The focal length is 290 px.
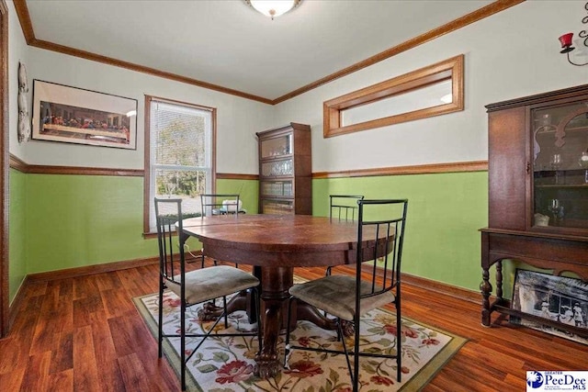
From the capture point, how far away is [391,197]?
10.2 feet

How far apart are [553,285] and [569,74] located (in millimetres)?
1490

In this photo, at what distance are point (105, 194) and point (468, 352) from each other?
377 cm

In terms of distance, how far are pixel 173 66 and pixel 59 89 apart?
47.8 inches

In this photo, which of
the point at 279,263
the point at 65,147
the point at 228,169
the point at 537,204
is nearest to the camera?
the point at 279,263

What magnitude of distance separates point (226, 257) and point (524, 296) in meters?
2.13

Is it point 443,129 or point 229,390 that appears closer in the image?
point 229,390

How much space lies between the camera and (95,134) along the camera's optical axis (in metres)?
3.29

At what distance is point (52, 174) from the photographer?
304cm

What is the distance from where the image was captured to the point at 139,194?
3596 millimetres

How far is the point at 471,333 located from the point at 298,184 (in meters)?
2.57

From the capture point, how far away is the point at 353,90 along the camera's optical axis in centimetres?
354

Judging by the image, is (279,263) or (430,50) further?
(430,50)

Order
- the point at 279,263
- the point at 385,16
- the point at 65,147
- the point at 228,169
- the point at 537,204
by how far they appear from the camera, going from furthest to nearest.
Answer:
the point at 228,169 > the point at 65,147 > the point at 385,16 > the point at 537,204 > the point at 279,263

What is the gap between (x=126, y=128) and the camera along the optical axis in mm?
3477

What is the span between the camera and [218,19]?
257cm

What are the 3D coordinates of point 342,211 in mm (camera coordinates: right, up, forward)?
(593, -192, 3523)

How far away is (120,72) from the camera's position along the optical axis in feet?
11.3

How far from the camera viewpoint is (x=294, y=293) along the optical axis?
155 cm

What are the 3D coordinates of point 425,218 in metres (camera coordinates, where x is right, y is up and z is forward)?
(1.32, -0.23, 2.86)

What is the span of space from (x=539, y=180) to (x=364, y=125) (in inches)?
71.8

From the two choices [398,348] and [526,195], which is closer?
[398,348]

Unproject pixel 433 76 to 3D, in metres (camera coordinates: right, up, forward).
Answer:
(1.38, 1.19, 2.85)
